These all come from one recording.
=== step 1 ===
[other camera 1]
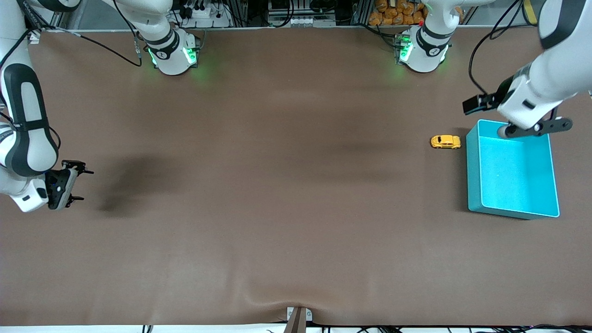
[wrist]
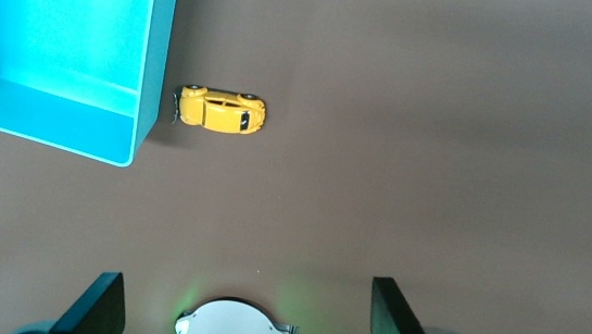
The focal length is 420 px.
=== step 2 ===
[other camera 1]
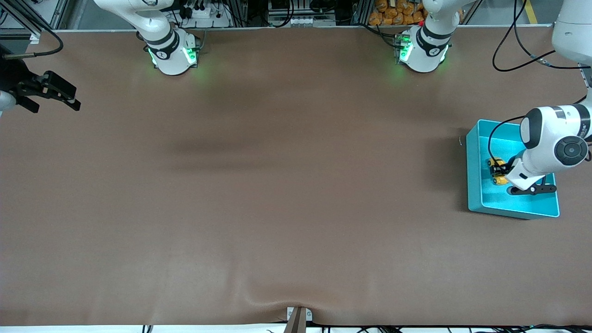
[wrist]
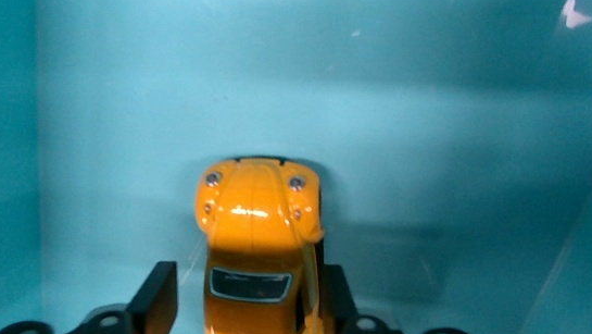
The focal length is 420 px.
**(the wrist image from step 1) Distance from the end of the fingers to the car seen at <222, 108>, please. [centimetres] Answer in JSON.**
{"value_cm": 35.1}

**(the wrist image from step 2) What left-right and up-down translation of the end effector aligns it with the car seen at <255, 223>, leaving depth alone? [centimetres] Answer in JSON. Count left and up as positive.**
{"left_cm": -0.4, "up_cm": 3.5}

